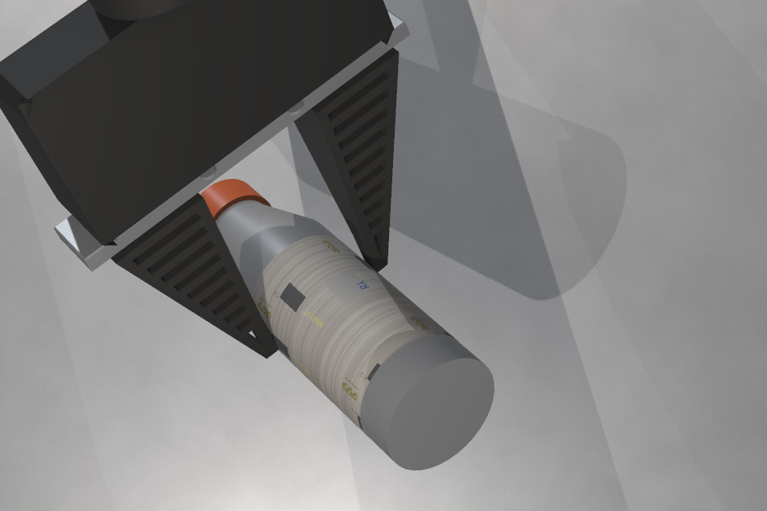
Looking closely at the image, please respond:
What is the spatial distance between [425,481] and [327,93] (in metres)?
0.310

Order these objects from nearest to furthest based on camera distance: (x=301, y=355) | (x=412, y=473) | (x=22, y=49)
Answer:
(x=22, y=49) → (x=301, y=355) → (x=412, y=473)

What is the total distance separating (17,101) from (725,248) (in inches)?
17.02

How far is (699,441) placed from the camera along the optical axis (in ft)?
2.731

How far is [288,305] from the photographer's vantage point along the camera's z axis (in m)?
0.608

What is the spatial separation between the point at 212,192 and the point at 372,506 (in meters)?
0.226

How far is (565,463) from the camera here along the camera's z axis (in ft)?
2.728

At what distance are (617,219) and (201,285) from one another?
31.8 cm

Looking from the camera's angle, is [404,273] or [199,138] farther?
[404,273]

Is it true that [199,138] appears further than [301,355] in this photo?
No

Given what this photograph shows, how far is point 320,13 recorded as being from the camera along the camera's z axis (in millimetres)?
540

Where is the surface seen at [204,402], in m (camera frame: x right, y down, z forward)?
(-0.083, 0.068, 0.837)

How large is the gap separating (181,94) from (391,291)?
4.57 inches

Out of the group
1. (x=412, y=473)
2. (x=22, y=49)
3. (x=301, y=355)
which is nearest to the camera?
(x=22, y=49)

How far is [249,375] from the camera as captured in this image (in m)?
0.839

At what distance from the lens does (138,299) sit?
84.4cm

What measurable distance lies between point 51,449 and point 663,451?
0.923ft

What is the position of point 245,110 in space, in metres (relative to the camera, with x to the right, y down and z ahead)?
(-0.041, -0.043, 0.542)

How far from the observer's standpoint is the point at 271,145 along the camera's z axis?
0.854 metres

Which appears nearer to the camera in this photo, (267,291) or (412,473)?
(267,291)

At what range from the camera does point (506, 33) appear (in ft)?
2.826

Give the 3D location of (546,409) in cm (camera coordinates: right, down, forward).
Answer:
(7.5, 7.1, 83.5)

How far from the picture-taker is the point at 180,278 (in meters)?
0.566
